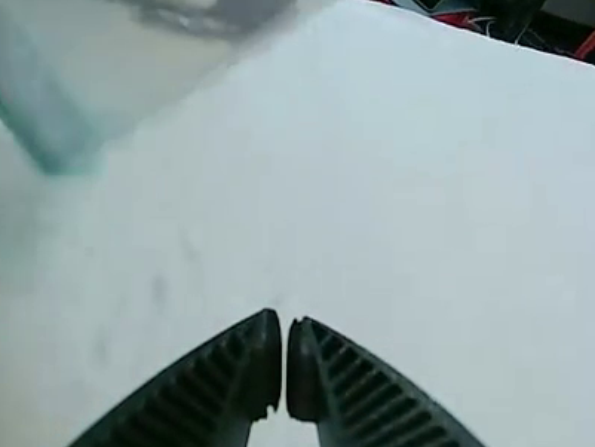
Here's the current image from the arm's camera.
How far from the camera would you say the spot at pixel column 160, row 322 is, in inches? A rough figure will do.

10 in

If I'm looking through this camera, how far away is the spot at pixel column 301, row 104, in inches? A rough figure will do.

15 in

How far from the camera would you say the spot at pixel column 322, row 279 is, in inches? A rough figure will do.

11 in

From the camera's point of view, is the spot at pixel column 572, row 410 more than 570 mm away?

nope

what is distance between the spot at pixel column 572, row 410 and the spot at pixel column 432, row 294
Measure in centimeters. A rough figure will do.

8 cm

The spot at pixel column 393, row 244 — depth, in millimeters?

319 mm

